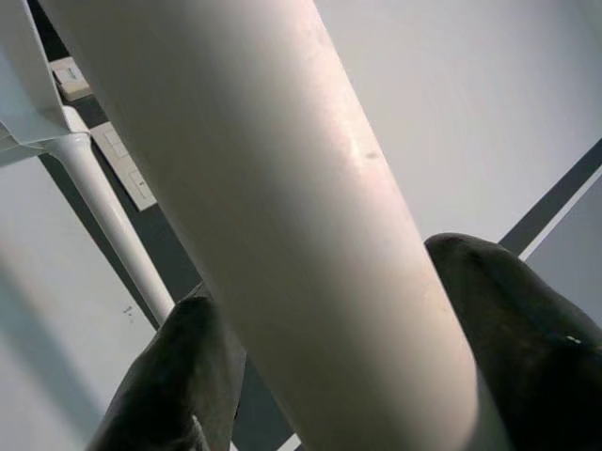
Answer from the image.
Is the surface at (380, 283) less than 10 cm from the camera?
yes
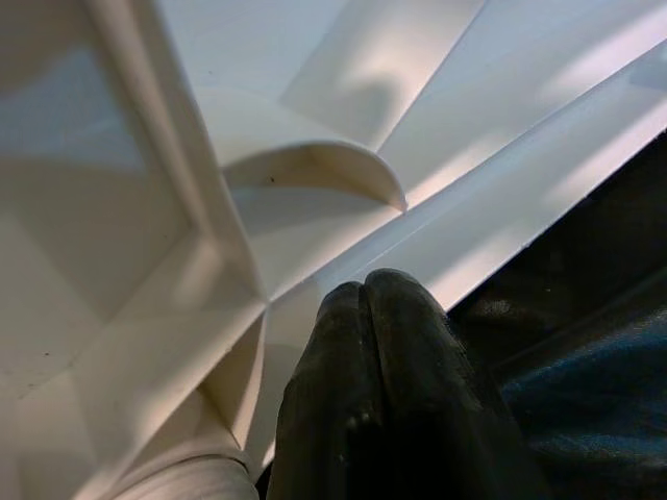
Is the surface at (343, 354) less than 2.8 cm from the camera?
no
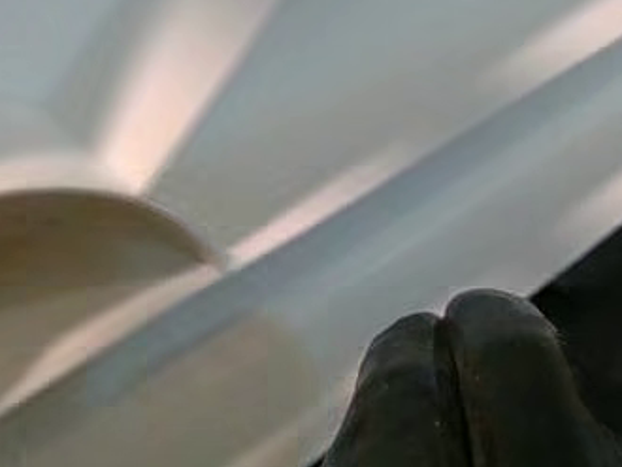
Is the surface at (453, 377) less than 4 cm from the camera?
no
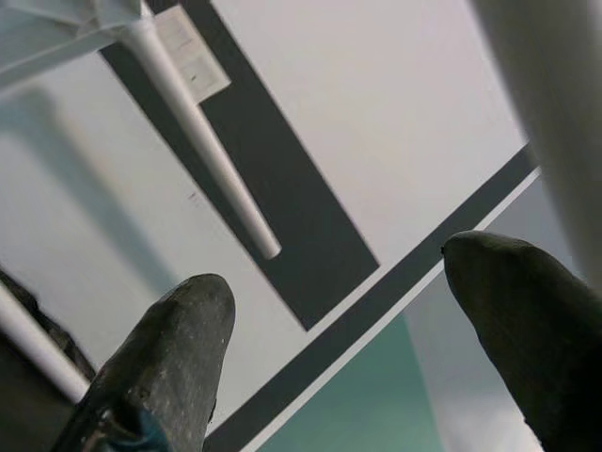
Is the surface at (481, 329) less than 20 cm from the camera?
yes
